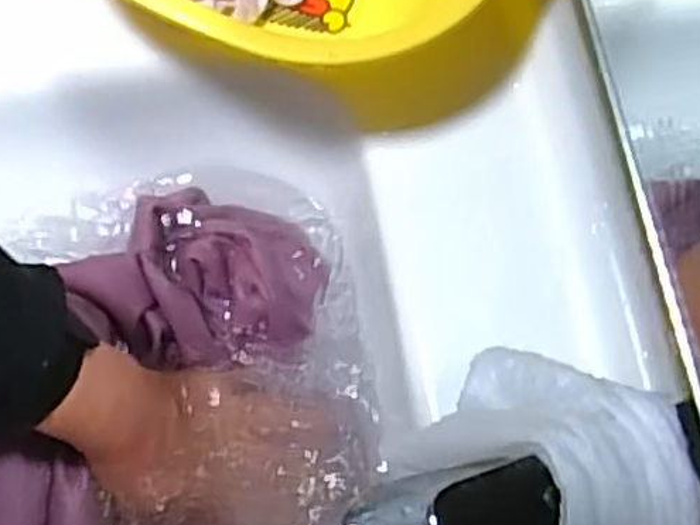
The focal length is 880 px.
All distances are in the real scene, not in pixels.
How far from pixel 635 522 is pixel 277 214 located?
33.1cm

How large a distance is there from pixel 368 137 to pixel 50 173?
19.5cm

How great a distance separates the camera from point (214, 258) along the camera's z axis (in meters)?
0.519

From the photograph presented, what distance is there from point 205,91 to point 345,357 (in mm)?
173

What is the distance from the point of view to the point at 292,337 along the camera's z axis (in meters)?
0.521

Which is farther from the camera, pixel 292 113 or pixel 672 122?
pixel 672 122

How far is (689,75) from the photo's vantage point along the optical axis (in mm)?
528

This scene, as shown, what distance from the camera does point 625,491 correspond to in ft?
0.863

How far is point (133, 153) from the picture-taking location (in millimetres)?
513

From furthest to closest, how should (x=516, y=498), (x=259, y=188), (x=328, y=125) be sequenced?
(x=259, y=188), (x=328, y=125), (x=516, y=498)

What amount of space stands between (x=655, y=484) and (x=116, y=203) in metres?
0.372

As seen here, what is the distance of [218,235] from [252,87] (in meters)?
0.095

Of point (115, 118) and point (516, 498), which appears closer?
point (516, 498)

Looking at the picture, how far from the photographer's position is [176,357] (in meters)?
0.514

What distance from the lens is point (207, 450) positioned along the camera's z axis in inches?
19.80

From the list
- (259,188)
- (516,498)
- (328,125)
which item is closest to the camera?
(516,498)

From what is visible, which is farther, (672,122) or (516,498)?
(672,122)

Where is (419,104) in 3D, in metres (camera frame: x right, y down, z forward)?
(0.036, -0.085, 0.465)

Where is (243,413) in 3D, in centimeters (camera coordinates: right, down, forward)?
(-6.2, 8.6, 51.2)

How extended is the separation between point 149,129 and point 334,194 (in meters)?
0.118

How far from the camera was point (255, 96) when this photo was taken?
0.485 meters

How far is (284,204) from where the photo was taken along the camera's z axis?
1.786 ft

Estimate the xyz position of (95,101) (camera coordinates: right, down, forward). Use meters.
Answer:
(-0.144, -0.091, 0.486)
